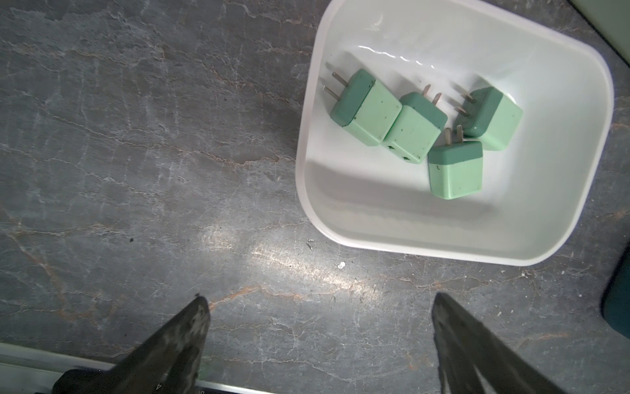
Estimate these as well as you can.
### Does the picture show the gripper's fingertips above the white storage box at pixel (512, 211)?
No

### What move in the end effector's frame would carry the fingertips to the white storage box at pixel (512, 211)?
8.0in to the right, then 1.2in down, then 5.2in forward

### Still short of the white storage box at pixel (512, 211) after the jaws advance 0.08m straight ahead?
Yes

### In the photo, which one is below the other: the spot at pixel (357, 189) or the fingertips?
The fingertips

